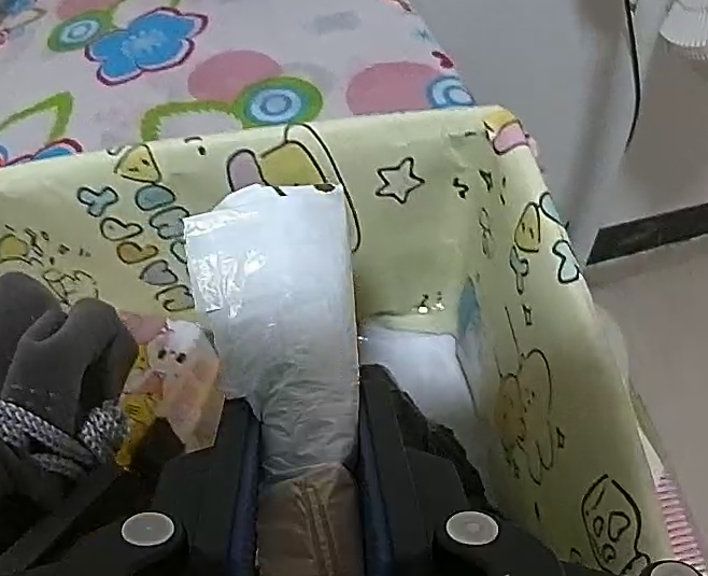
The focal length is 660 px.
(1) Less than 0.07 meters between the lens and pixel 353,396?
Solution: no
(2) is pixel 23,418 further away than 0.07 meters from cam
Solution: yes
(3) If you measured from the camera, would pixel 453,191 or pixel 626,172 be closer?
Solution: pixel 453,191
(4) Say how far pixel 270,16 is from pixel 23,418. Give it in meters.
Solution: 0.357 meters
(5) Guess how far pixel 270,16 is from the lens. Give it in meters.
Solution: 0.405 meters
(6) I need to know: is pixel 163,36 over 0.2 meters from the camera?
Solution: yes
